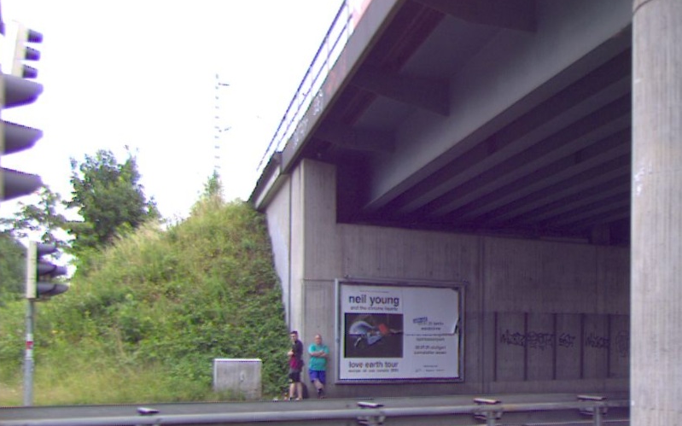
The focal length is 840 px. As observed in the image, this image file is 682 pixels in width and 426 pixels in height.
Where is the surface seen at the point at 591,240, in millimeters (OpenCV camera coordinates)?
(7988, 729, 26215)

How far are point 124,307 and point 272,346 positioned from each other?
4.36 m

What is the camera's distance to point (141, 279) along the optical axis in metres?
27.4

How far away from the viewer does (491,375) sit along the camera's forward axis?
2444cm

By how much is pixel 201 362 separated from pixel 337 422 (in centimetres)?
1541

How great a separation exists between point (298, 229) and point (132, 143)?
31686 millimetres

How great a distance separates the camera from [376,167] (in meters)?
23.0

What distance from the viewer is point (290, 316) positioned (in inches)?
950

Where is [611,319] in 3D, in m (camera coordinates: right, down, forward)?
(8.69, 3.22, 26.08)

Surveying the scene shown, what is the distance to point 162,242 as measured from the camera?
29774 millimetres

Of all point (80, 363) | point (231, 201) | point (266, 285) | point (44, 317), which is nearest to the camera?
point (80, 363)

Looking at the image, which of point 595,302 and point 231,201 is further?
point 231,201

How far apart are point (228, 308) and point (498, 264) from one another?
319 inches

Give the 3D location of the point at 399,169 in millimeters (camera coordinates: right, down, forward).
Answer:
(1449, -994, 20632)

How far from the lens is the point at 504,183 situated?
2168 cm

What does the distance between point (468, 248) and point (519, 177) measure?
4356mm

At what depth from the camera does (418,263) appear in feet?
79.0

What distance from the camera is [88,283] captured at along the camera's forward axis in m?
27.2

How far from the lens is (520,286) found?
82.2 feet

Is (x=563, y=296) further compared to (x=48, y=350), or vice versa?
(x=563, y=296)

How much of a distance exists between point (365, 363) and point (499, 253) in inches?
209

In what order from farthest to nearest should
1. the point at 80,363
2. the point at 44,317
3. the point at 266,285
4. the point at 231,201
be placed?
1. the point at 231,201
2. the point at 266,285
3. the point at 44,317
4. the point at 80,363
